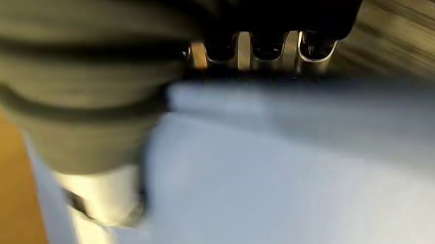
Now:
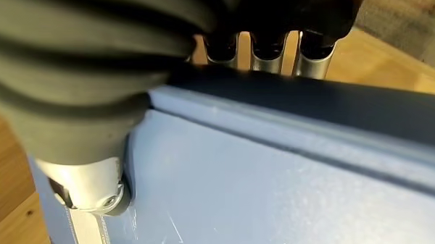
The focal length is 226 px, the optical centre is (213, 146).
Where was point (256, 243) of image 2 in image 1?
out of view
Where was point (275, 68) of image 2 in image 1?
on the gripper
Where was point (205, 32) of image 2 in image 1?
on the gripper
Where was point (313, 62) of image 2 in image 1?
on the gripper
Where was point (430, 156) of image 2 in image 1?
out of view
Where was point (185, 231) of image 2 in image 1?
out of view
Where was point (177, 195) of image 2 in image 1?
out of view
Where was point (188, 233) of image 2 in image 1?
out of view
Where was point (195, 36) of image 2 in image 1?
on the gripper
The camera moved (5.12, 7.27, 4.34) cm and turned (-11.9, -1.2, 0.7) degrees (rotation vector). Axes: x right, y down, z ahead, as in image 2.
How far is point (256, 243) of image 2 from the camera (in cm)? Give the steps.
Same point in image 1: out of view, so can't triangulate
Depth ≈ 6.3 cm
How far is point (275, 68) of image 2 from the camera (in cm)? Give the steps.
Same point in image 1: it moves with the camera, so can't triangulate
Depth ≈ 12.3 cm
